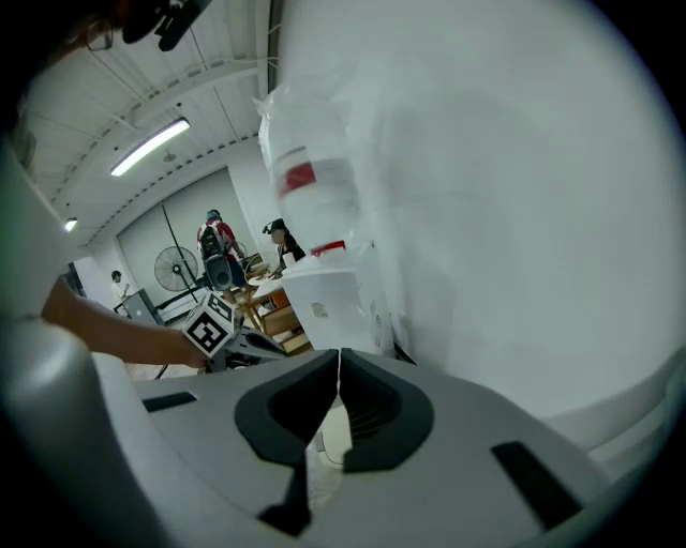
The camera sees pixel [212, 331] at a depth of 0.200 meters.
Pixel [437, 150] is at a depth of 0.308 meters.
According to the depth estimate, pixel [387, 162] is 0.486 meters from the camera.
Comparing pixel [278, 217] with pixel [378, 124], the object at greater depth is pixel [278, 217].
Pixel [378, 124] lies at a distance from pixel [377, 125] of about 0.009 meters.
